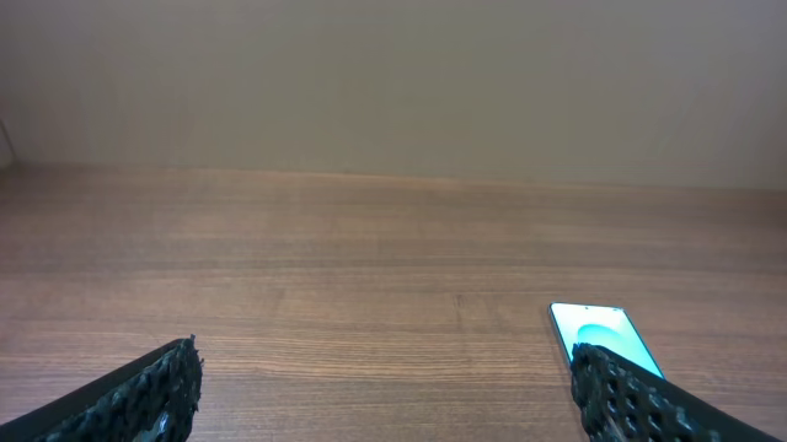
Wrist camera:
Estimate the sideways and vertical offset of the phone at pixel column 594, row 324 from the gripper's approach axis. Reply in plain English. To line the gripper up with the phone at pixel column 594, row 324 in its own frame, it should move 177 mm to the right and 163 mm down.
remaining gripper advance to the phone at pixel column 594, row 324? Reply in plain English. Along the tool axis, the phone at pixel column 594, row 324 sits beyond the tool tip by 204 mm.
